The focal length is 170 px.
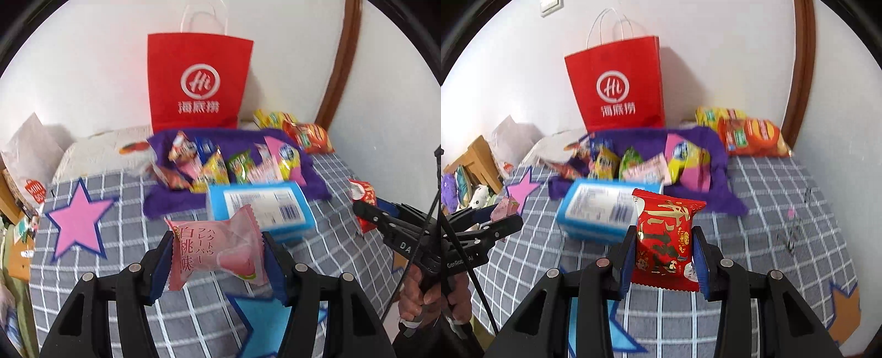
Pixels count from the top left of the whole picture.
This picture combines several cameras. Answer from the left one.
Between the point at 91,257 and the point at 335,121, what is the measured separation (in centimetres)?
90.6

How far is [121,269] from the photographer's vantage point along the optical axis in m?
0.193

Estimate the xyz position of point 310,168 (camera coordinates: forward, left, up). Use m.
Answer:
(0.347, -0.214, 0.053)

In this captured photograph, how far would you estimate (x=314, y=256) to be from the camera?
240mm

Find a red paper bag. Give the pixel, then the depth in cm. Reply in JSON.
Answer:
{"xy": [198, 82], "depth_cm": 30.7}

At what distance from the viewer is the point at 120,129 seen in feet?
1.394

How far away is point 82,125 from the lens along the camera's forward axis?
365 mm

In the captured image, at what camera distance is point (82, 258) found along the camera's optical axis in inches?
7.25

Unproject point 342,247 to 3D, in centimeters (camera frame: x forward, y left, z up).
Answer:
(25.3, -24.7, -11.1)

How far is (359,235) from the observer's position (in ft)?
0.889

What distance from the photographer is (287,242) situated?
25.1 cm

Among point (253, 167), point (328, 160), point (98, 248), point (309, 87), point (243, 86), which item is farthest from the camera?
point (309, 87)

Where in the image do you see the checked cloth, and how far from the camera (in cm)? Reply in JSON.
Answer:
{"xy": [95, 269], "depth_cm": 18.0}

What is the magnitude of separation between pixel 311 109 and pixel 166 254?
77.3 centimetres

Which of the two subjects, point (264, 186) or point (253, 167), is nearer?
point (264, 186)

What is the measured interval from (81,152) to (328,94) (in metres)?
0.918

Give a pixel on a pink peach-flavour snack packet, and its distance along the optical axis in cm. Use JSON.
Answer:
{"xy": [217, 251], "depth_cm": 9.9}

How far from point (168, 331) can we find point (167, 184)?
8.19 inches

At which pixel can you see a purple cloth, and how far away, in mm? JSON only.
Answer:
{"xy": [240, 146], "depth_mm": 405}

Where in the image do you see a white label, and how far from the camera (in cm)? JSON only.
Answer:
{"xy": [262, 205], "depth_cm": 22.8}

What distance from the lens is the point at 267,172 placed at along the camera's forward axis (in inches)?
11.95

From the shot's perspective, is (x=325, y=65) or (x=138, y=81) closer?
(x=138, y=81)
